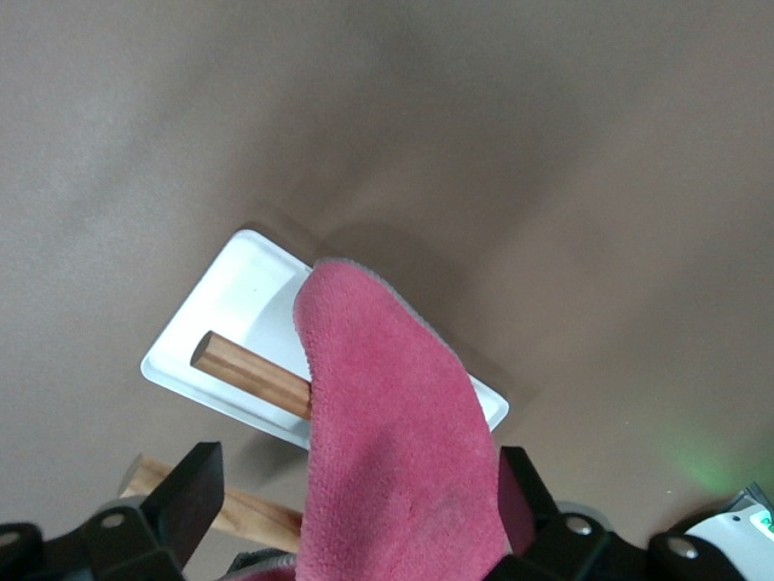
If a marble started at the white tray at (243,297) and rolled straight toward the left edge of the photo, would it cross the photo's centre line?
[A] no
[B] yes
[A] no
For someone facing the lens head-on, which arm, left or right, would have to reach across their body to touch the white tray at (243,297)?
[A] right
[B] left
[B] left
